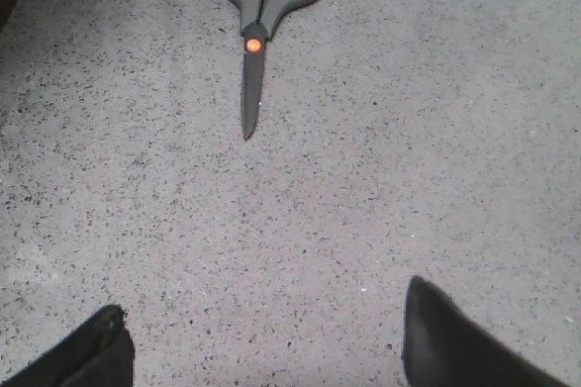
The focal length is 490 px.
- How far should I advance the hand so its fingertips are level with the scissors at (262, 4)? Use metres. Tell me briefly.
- Close to 0.310 m.
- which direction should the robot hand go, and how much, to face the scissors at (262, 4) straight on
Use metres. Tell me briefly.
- Shift it 0.004 m left and 0.082 m up.
